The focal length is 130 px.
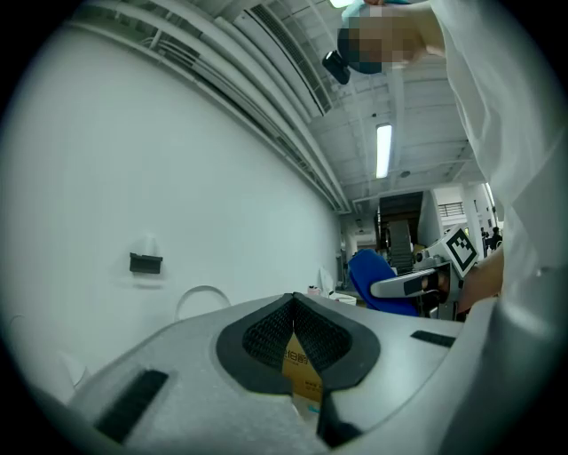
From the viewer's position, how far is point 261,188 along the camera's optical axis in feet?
4.413

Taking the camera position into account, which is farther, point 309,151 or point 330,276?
point 330,276

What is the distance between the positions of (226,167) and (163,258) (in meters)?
0.817

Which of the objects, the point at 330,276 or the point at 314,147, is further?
the point at 330,276

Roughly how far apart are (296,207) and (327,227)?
1370mm

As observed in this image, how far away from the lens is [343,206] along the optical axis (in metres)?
3.480

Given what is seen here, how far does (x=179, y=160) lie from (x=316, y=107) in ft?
4.580

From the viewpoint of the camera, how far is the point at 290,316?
9.7cm

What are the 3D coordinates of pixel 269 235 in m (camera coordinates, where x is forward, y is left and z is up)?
(1.362, 0.187, -0.080)

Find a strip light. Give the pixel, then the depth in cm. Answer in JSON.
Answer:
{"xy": [383, 150], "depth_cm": 145.1}

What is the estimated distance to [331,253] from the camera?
3092 mm

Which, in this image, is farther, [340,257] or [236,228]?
[340,257]

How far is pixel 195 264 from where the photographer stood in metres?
0.736

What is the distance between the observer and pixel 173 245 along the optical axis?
2.106ft

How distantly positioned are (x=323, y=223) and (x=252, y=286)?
213.9 cm

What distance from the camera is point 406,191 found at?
2545 millimetres

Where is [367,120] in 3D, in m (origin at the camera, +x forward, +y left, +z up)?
(1.360, -1.076, 1.448)

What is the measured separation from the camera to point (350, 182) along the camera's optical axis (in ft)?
9.323
